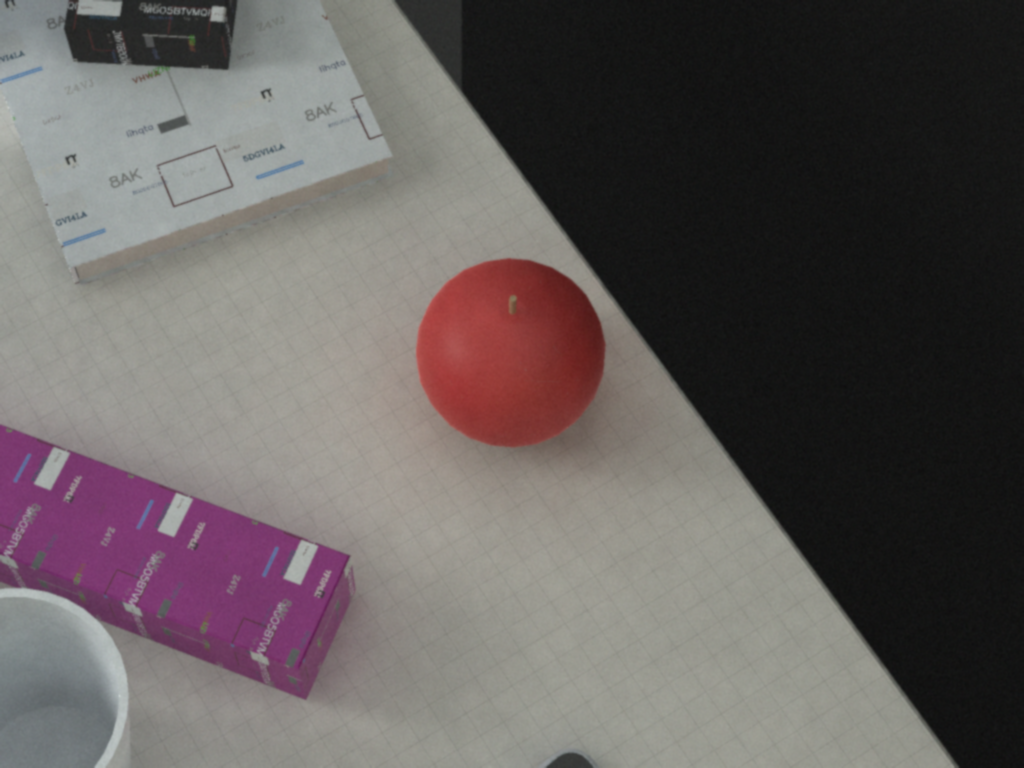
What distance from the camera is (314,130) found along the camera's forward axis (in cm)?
84.4

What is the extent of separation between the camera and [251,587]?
0.732 meters

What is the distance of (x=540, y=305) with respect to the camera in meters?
0.753

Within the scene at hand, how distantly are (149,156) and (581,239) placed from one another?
0.762 m

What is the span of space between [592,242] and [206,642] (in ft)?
2.818

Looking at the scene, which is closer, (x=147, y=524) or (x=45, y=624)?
(x=45, y=624)

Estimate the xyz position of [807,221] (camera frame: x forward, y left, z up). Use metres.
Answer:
(1.193, -0.174, 0.096)

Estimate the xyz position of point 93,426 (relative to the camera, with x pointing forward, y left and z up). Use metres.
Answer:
(0.800, 0.166, -0.017)

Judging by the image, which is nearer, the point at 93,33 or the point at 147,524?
the point at 147,524

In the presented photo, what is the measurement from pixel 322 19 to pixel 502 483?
0.224 metres

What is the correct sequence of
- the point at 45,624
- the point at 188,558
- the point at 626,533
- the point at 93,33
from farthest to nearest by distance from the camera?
the point at 93,33 → the point at 626,533 → the point at 188,558 → the point at 45,624

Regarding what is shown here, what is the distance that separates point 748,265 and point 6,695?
0.692 m

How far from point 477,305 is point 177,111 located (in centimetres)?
17.9

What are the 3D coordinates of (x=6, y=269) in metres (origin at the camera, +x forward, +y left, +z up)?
(0.831, 0.208, 0.047)

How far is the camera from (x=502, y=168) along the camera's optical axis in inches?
33.74

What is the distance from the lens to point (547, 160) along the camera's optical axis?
1.550m

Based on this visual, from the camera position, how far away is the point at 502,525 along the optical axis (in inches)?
30.93

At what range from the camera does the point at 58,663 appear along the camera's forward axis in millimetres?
716

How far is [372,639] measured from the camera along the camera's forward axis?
76.4 cm

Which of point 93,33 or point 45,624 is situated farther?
point 93,33

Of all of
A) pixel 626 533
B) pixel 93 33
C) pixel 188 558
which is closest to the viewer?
pixel 188 558

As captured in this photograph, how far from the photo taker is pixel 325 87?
0.854 m

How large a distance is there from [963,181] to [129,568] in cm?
48.7
